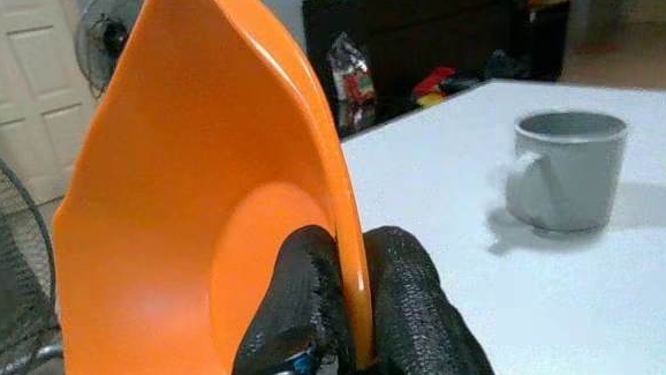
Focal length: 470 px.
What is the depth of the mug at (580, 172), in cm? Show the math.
Real span ≈ 7.9 cm
Edges: (514, 162), (618, 178)
Span in pixels = √((618 - 514)² + (178 - 162)²) = 105 px
Distance = focal length × real span / span in pixels = 470 × 7.9 / 105 = 35.4 cm
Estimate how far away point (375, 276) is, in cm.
7.5
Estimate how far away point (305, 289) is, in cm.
6.7
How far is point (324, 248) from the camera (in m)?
0.077
